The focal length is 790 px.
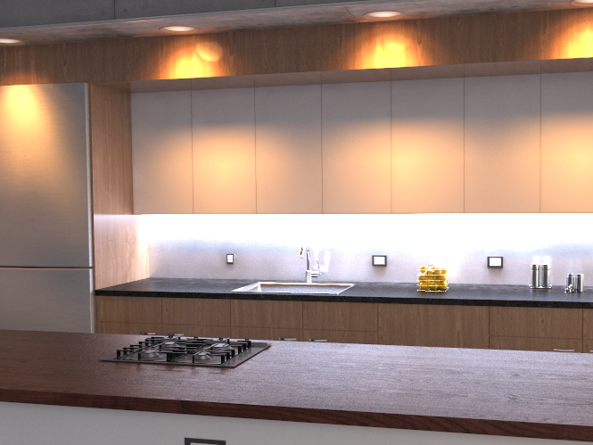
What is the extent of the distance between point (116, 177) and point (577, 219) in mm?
3208

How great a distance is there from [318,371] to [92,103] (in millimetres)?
2975

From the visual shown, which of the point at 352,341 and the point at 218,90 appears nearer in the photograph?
the point at 352,341

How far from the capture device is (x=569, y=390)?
2834 mm

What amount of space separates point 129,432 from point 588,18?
333cm

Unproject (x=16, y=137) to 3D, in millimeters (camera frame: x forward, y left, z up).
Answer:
(5456, 1910, 577)

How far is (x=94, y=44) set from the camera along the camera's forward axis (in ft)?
17.5

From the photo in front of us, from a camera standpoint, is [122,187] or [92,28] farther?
[122,187]

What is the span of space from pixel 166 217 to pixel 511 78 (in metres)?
2.74

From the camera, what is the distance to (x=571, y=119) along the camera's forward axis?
4994mm

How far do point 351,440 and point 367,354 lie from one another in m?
0.81

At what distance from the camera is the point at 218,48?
200 inches

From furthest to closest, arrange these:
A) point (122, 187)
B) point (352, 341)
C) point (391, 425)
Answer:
point (122, 187) > point (352, 341) > point (391, 425)

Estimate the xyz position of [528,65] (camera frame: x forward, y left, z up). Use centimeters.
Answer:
(472, -139, 94)

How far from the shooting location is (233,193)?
5673 mm

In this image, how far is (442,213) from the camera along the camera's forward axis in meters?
5.25

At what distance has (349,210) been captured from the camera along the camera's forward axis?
543cm

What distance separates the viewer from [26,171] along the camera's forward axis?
214 inches

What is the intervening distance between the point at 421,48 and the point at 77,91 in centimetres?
230

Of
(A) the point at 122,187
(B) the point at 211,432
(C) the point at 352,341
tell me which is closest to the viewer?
(B) the point at 211,432

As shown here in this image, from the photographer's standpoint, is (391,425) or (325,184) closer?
(391,425)

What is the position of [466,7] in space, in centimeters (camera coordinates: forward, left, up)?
(442, -95, 120)

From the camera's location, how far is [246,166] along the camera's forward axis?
5635mm
